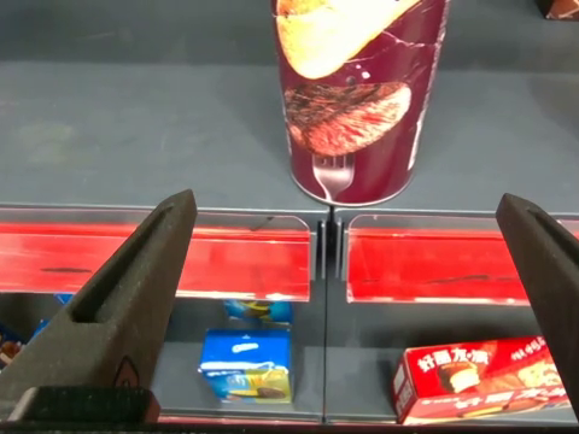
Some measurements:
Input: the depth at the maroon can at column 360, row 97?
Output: Approx. 15.0 cm.
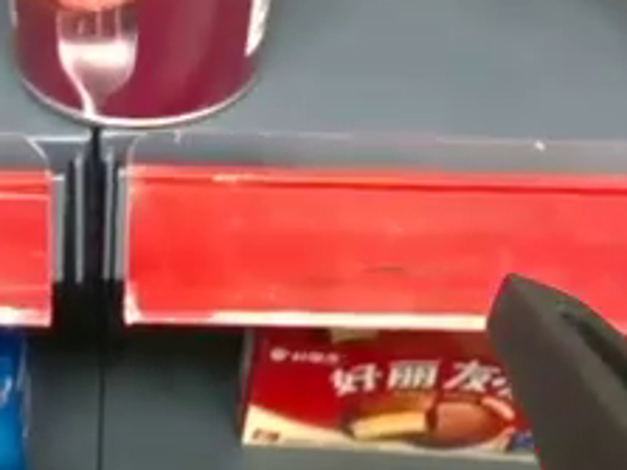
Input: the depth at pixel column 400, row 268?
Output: Approx. 24.3 cm.
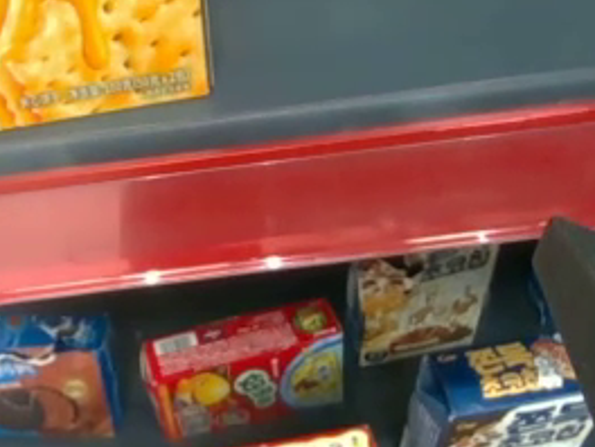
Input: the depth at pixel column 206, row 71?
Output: Approx. 22.7 cm.
